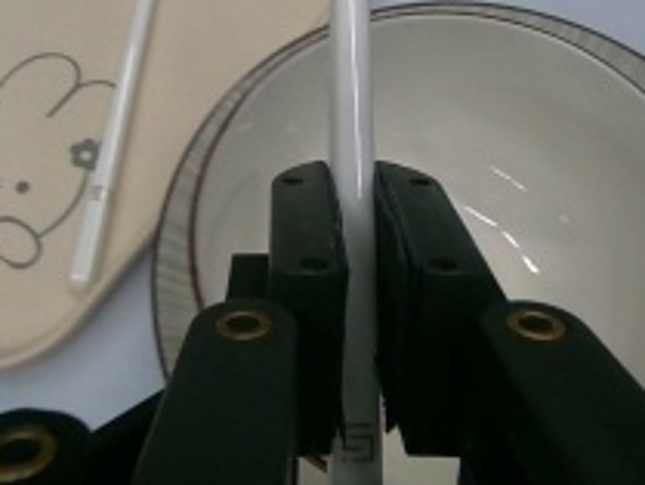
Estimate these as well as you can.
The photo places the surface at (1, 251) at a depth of 8.4 in.
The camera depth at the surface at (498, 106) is 7.1 in.
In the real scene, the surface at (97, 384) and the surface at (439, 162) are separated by 4.8 in, point to point.
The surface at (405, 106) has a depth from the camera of 7.2 in.
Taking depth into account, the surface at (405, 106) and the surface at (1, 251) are 5.4 in apart.
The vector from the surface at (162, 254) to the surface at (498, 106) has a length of 3.9 in.
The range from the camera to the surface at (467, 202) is 7.9 in.
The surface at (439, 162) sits 7.7 in from the camera.
